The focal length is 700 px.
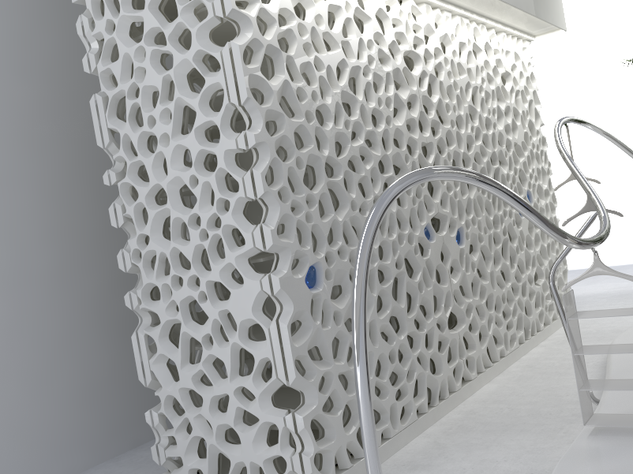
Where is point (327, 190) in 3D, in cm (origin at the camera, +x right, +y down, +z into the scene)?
(7, -28, 415)

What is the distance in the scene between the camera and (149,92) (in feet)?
13.5

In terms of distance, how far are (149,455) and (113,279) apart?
4.55ft

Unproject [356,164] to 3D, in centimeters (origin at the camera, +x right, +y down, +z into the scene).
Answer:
(26, -47, 451)

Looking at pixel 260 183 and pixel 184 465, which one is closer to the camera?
pixel 260 183

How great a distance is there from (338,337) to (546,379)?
2.20 meters

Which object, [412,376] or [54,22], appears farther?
[54,22]

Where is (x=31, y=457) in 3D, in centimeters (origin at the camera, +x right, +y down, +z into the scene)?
(-196, 152, 486)

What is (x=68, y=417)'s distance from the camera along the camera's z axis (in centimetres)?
513

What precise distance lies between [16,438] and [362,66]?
135 inches

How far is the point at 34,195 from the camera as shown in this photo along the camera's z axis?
513 centimetres

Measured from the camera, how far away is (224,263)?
3.89 m

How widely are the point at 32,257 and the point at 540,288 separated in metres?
4.69

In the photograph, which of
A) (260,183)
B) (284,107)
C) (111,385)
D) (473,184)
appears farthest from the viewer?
(111,385)

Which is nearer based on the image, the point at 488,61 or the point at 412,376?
the point at 412,376

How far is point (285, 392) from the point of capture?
4.81 m

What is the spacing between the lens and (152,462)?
509 cm

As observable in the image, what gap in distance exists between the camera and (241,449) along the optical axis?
4.00m

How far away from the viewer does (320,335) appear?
12.9 ft

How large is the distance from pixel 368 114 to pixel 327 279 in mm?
1239

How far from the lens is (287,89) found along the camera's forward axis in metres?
4.00

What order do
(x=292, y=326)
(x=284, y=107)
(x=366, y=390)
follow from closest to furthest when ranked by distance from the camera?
(x=366, y=390), (x=284, y=107), (x=292, y=326)

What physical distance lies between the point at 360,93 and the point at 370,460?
8.75ft
